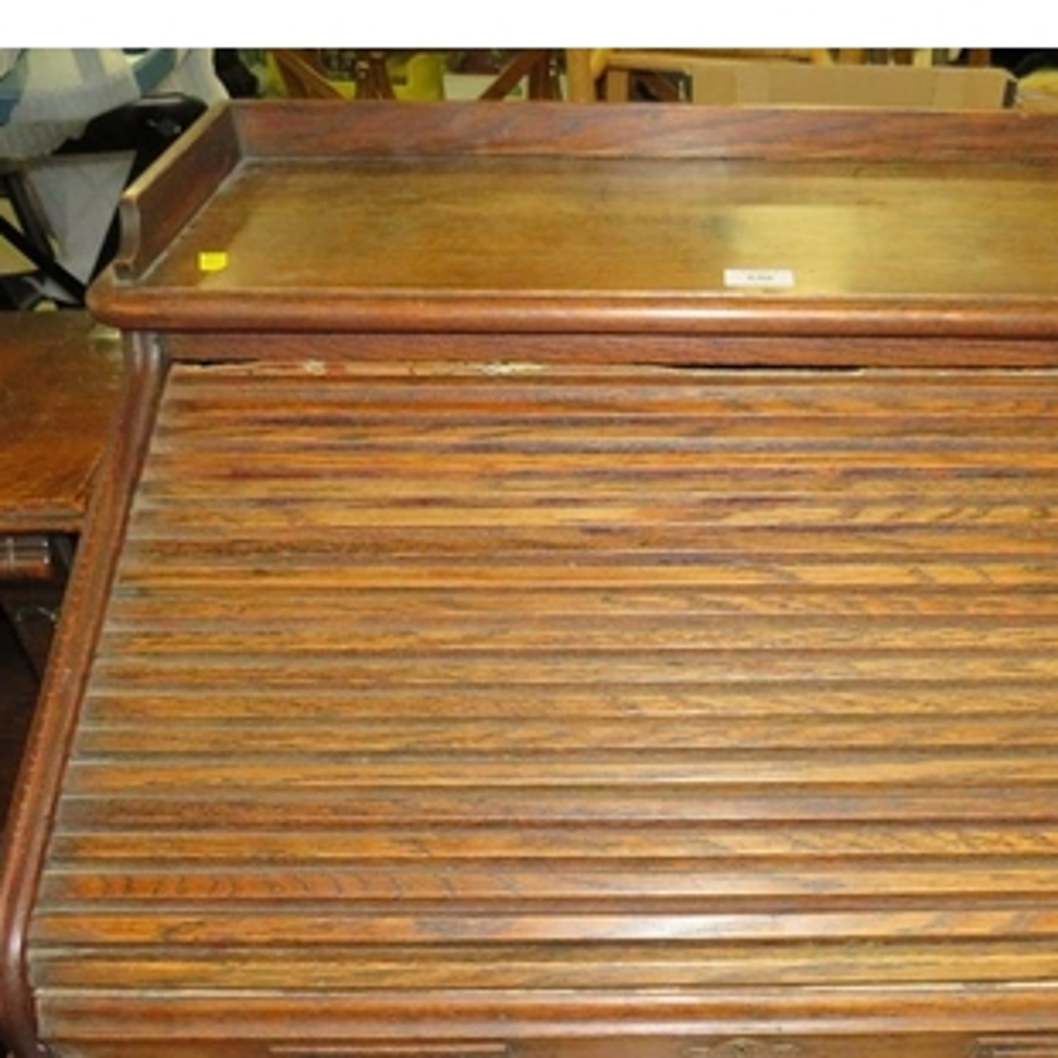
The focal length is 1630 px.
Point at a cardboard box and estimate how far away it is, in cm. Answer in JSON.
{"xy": [848, 87], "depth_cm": 182.9}
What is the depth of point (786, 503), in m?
0.940
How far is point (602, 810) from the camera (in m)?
0.862
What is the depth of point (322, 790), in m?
0.863
